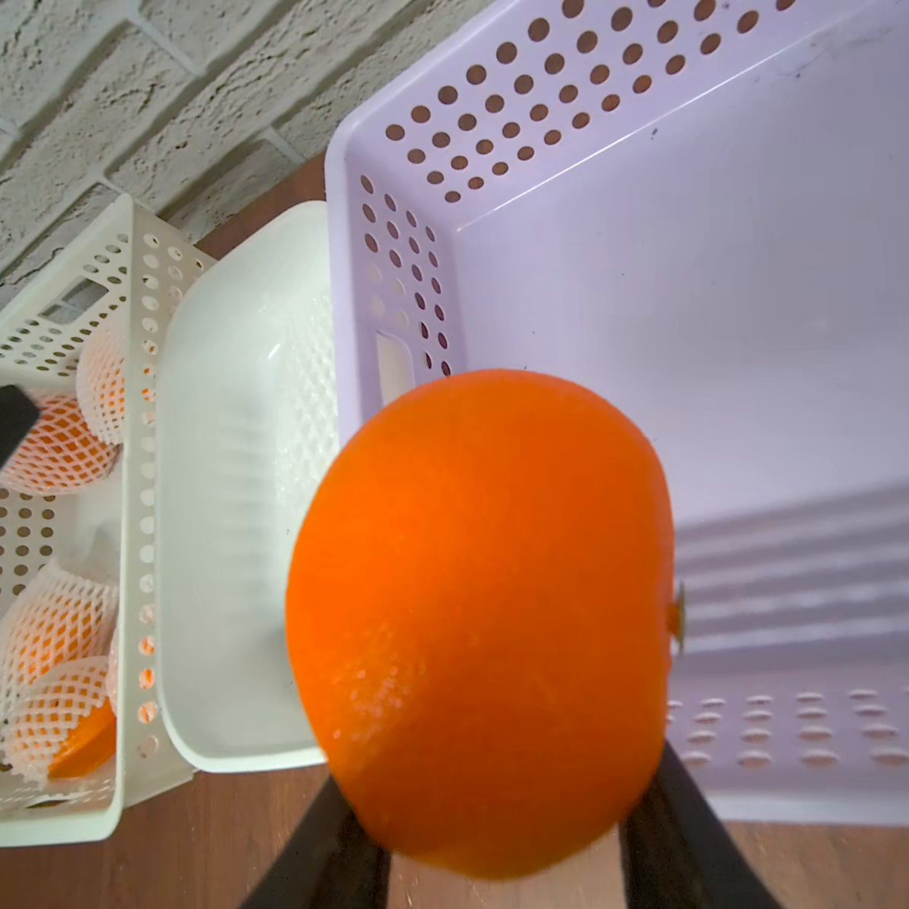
Per the wrist feed, pointing the jaws at the lilac perforated plastic basket located at <405, 158> needs a move up.
The approach-axis offset between the TCP and the lilac perforated plastic basket located at <405, 158> is 211mm.
Seen from the wrist camera, the lilac perforated plastic basket located at <405, 158> is offset from the fingertips by 52mm to the left.
